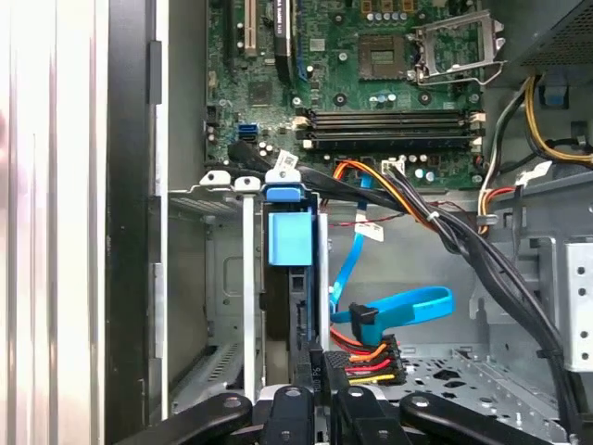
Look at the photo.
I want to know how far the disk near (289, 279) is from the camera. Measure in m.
I'd say 0.186 meters.
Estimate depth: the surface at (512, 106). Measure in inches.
It's about 12.3 inches away.
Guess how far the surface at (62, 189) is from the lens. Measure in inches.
That's 13.8 inches.
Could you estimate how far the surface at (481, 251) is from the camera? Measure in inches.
9.3 inches.
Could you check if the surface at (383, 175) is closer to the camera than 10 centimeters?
no
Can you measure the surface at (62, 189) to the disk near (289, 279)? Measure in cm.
Best guess: 28.2 centimeters.
